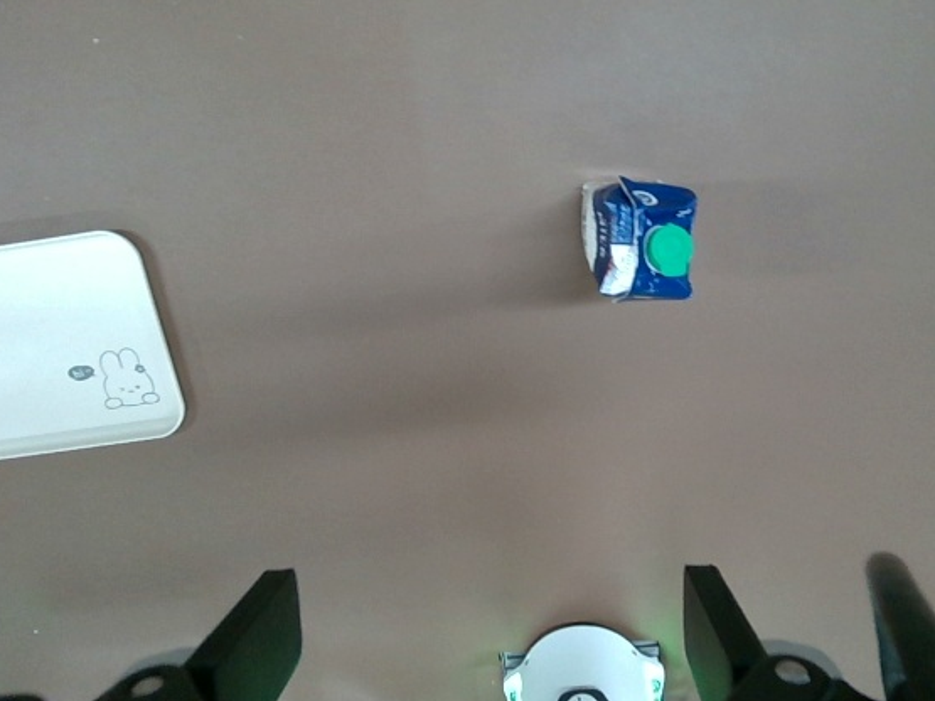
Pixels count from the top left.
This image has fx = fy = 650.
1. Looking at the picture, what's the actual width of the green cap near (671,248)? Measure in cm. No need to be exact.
about 3 cm
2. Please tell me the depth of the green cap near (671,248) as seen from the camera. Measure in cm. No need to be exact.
about 44 cm
